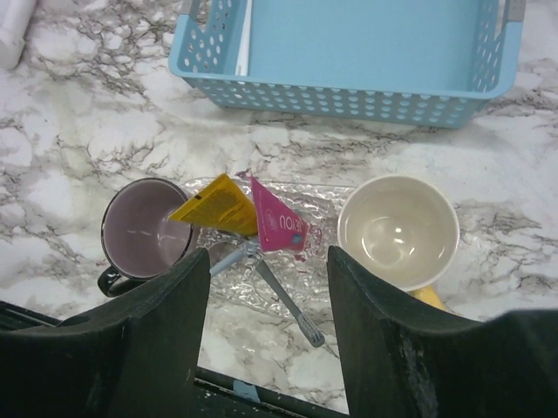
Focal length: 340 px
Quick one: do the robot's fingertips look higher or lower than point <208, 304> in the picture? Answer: higher
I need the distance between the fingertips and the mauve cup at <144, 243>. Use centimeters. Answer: roughly 24.1 cm
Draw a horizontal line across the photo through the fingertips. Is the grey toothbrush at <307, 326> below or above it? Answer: below
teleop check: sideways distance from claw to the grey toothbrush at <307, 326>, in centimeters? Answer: right: 3.1 cm
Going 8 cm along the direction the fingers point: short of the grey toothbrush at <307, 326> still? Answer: no
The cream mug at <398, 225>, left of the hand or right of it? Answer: right
